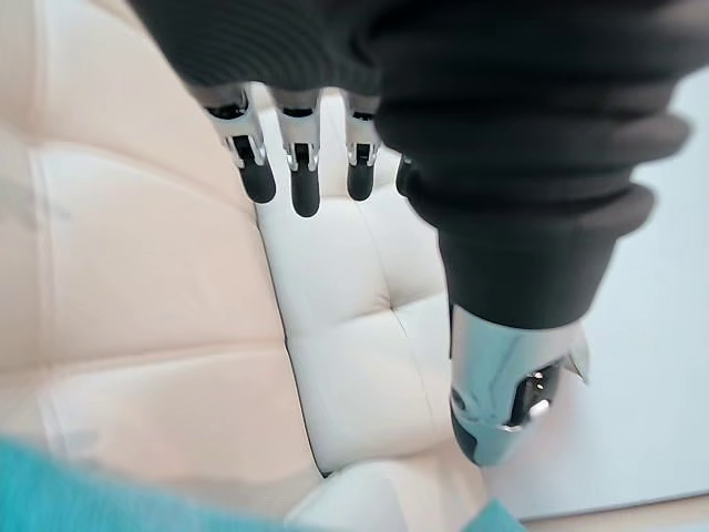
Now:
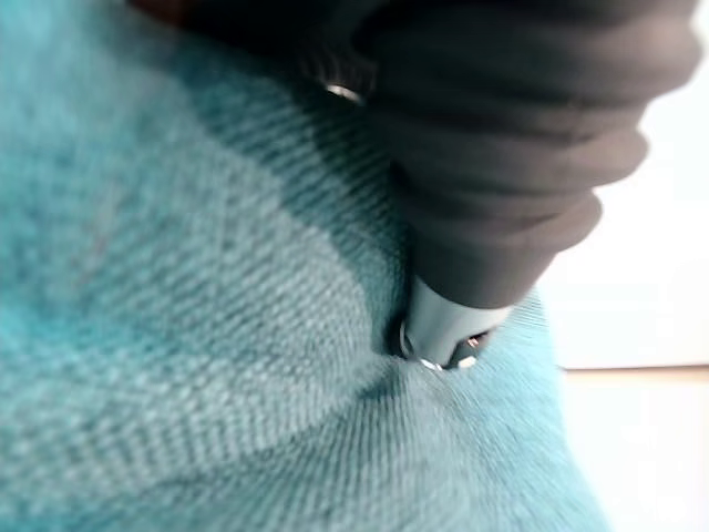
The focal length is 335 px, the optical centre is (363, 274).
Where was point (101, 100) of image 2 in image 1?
out of view
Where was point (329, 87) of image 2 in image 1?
out of view
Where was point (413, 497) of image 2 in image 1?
out of view
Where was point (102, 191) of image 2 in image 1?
out of view
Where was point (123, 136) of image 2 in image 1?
out of view
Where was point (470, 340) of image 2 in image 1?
on the gripper
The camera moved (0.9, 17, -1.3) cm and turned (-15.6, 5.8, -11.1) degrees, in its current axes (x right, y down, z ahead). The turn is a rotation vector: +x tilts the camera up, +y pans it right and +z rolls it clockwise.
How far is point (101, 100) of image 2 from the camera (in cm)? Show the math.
In image 1: out of view, so can't triangulate
Depth ≈ 5.5 cm
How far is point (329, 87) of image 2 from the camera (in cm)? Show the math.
In image 1: out of view, so can't triangulate
Depth ≈ 6.9 cm
